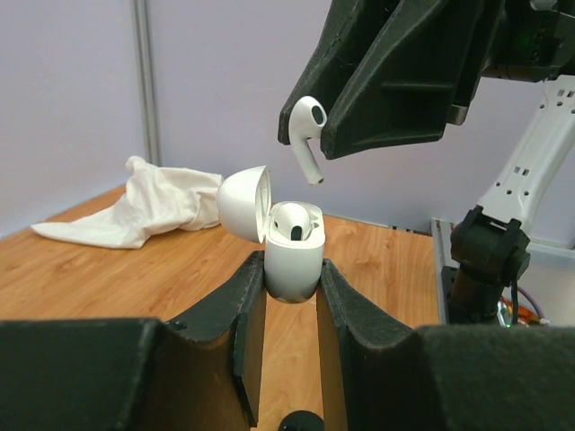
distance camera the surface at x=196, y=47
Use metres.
About 0.800 metres from the camera.
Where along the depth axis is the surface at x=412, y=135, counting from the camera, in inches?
Approximately 6.2 inches.
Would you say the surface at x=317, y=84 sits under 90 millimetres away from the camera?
Nope
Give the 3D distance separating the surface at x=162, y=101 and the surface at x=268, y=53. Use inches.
~12.2 inches
